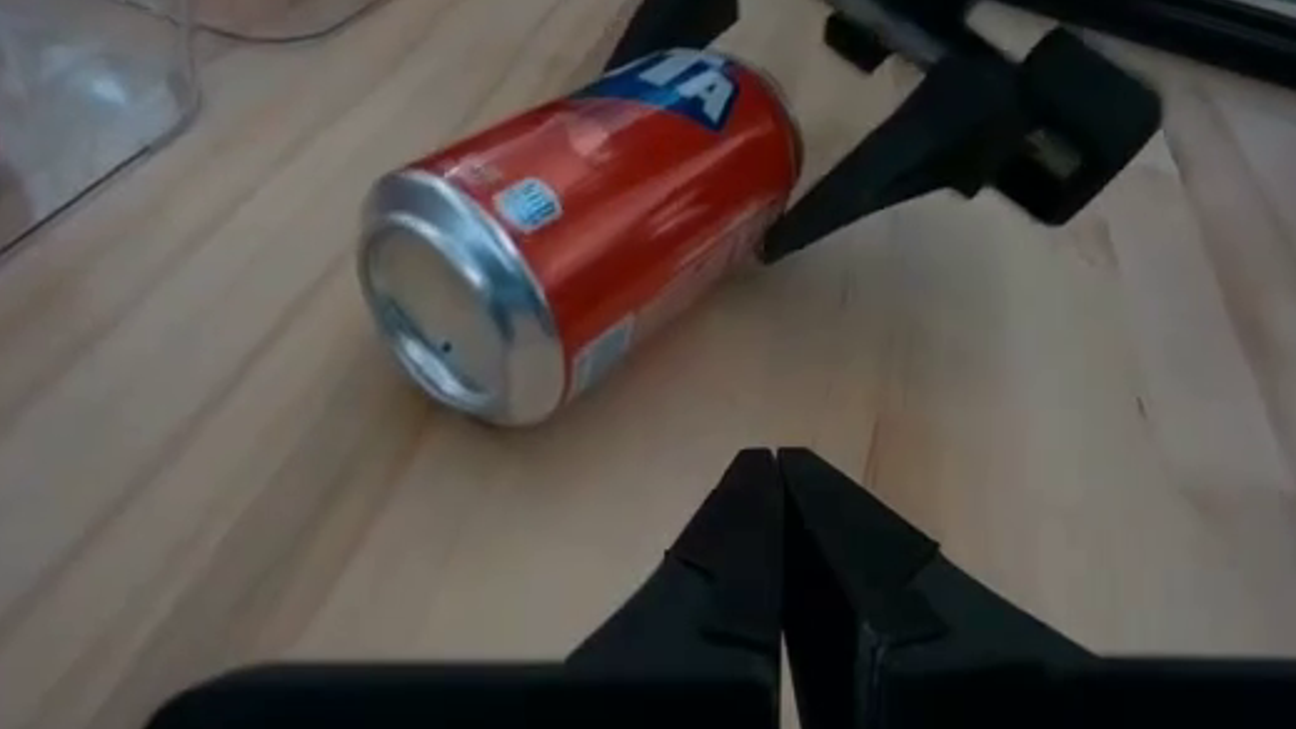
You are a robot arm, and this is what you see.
Q1. What's the minimum gripper opening that fits around the red can at (548, 235)?
A. 34 mm B. 60 mm C. 20 mm
A1. B

Q2. What is the real-world size of the red can at (548, 235) at its longest?
A. 123 mm B. 59 mm
A2. A

